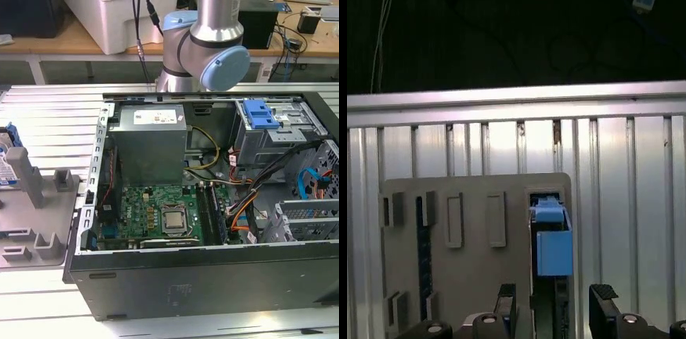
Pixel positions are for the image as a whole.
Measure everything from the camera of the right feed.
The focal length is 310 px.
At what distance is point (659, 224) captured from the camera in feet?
1.076

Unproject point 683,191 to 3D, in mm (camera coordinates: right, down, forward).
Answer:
(181, 24, 326)

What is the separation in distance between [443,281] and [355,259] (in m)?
0.108

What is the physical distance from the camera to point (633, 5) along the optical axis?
3.733ft

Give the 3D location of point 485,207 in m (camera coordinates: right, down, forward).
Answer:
(-0.033, 0.040, 0.335)

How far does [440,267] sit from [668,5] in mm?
1243

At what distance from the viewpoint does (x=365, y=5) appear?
1.261m

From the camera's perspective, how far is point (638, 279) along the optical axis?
0.328m

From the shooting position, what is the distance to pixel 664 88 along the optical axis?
0.327 meters

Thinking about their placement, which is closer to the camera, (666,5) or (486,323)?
(486,323)

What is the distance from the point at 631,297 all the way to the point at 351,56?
4.432 feet

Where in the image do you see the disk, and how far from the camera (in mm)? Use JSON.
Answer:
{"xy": [554, 247], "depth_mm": 181}

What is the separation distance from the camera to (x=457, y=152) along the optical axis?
0.352m

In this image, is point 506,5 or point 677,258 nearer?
point 677,258

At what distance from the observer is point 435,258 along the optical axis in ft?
1.119

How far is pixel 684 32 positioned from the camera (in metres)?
1.119

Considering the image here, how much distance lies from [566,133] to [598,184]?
6.6cm

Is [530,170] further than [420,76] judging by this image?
No
